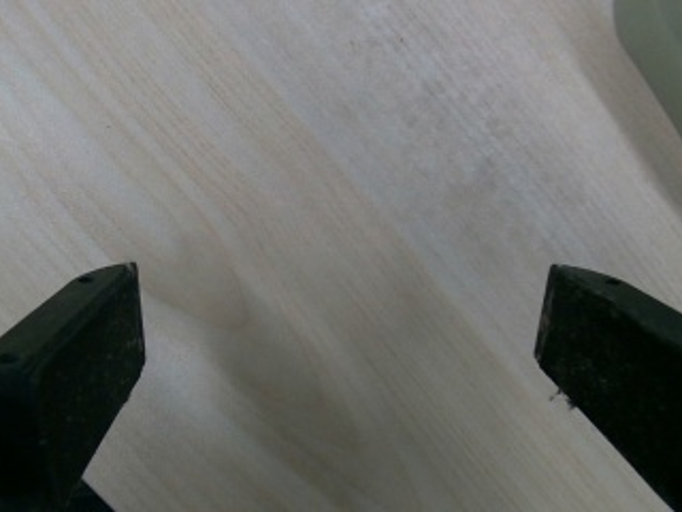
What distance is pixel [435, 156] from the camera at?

12.7 cm.

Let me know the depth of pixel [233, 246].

12.2 cm.

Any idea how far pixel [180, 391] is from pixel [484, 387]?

8.5 cm.

